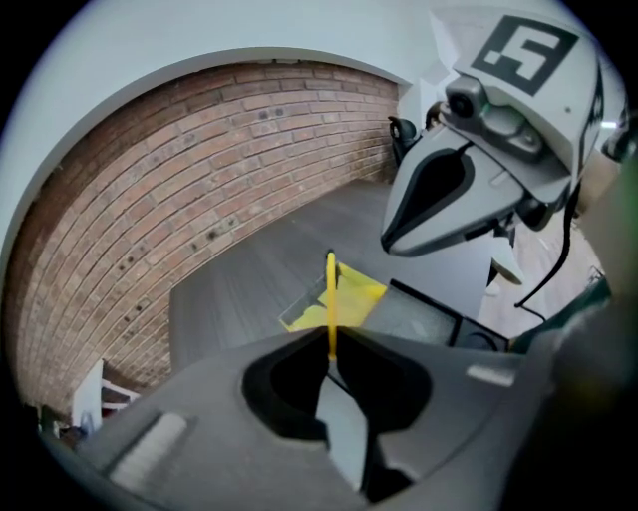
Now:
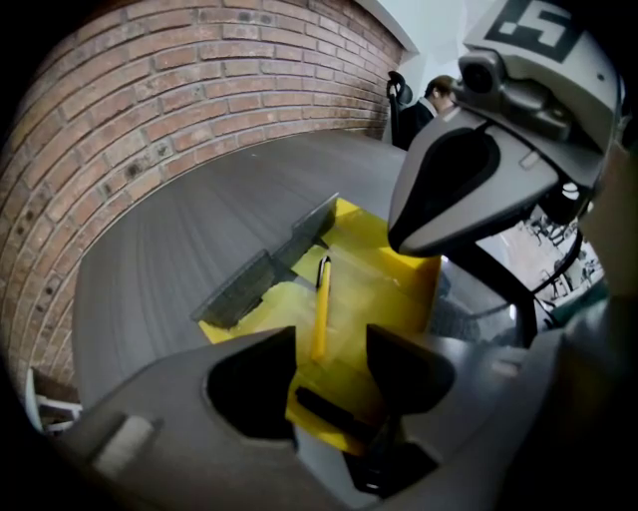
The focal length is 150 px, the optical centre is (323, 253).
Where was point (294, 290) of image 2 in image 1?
[318, 309]
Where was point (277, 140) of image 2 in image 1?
[309, 202]
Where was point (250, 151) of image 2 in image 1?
[291, 216]
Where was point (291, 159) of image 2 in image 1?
[318, 223]
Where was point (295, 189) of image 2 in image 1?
[321, 250]
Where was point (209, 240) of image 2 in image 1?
[276, 284]
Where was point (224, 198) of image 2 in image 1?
[280, 257]
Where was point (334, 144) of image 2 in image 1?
[349, 201]
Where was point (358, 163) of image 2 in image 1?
[365, 219]
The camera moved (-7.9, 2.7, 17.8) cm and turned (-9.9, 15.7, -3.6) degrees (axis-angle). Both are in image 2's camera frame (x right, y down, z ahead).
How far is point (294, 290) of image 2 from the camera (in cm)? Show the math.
Same point in image 1: (318, 309)
Lens distortion: small
Corrected for the turn = (318, 309) rotated by (9.9, -15.7, 3.6) degrees = (274, 281)
Shift in x = 274 - 294 = -20 px
Pixels from centre = 274 - 323 = -49 px
Depth = (focal length * move right - pixels from centre * move ahead) / shift = (150 * (-7.9) - (-49) * 17.8) / (-20) = (-1185 - (-872.2)) / (-20) = -312.8 / (-20) = 15.6 cm
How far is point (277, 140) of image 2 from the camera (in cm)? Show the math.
Same point in image 1: (309, 202)
Lens distortion: too large to triangulate
Estimated depth: about 46.7 cm
